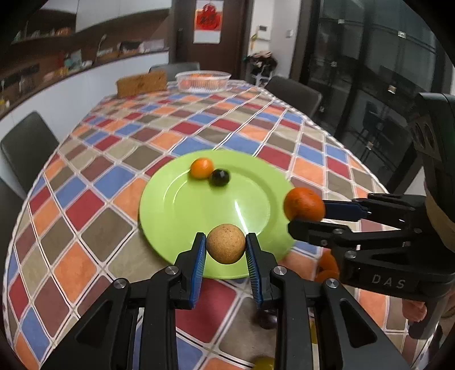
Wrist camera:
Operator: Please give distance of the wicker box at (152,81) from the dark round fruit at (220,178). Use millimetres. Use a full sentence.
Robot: The distance separating the wicker box at (152,81) and the dark round fruit at (220,178) is roughly 727 mm.
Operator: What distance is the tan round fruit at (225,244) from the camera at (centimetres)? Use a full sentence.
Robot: In this image, the depth of the tan round fruit at (225,244) is roughly 10.6 cm.
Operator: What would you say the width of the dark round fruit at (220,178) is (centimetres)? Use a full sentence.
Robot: From the image, the width of the dark round fruit at (220,178) is estimated at 2.9 cm.
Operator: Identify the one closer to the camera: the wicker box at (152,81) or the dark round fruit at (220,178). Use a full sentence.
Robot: Between the wicker box at (152,81) and the dark round fruit at (220,178), the one closer to the camera is the dark round fruit.
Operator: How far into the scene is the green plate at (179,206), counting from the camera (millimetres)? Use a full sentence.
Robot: The green plate at (179,206) lies at roughly 230 mm from the camera.
